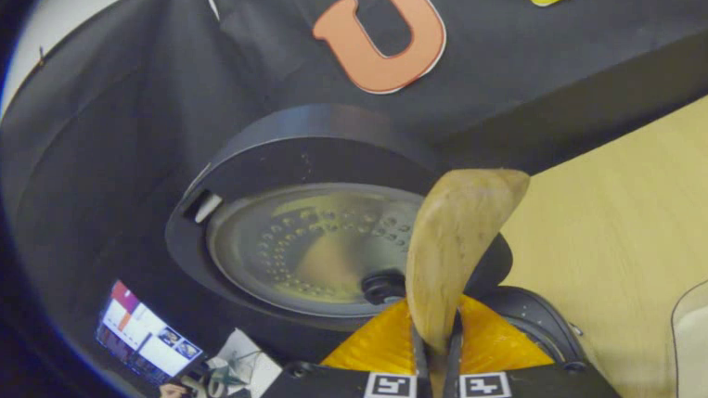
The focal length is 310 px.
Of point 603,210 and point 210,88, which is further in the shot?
point 210,88

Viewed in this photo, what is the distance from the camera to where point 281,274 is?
0.717 ft

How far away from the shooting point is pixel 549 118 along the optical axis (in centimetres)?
50.0

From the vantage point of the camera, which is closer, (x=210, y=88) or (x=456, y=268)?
(x=456, y=268)

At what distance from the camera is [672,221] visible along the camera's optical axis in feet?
0.838

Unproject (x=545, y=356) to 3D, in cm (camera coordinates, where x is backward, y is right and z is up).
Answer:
(-7.3, 5.8, -6.5)

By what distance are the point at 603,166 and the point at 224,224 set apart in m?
0.663

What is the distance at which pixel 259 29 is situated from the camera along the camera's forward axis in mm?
752

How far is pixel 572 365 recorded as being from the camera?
2.30 inches

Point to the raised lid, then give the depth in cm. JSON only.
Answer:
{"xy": [303, 237], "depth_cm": 18.7}

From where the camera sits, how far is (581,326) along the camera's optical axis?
286 mm

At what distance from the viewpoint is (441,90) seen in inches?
23.47

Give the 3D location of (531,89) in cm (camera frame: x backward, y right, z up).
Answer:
(-47.9, 34.6, 24.7)

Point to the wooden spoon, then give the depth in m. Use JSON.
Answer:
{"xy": [454, 248], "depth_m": 0.094}

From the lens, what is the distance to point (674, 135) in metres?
0.323

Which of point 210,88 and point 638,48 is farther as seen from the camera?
point 210,88

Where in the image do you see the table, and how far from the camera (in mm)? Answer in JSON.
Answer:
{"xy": [630, 211], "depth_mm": 340}

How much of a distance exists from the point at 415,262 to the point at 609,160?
629mm

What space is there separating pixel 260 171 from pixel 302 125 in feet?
0.090

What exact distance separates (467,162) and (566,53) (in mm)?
387
